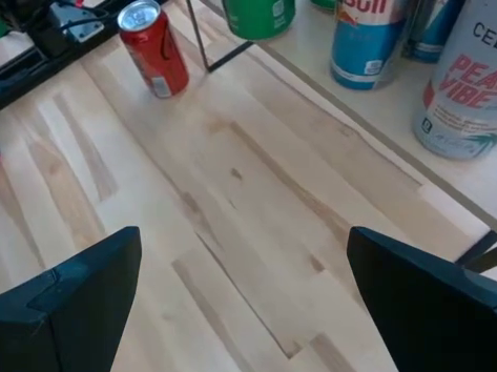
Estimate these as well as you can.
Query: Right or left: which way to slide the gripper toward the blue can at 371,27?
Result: Right
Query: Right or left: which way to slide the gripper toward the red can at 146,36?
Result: Left
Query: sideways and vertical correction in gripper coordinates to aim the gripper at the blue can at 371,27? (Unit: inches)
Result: Right by 3 inches and up by 3 inches
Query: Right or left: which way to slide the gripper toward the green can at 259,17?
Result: Right
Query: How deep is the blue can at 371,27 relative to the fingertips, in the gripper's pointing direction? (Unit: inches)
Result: 6 inches
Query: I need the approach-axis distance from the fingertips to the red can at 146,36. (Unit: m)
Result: 0.35 meters
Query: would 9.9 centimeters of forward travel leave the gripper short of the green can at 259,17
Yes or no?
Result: Yes
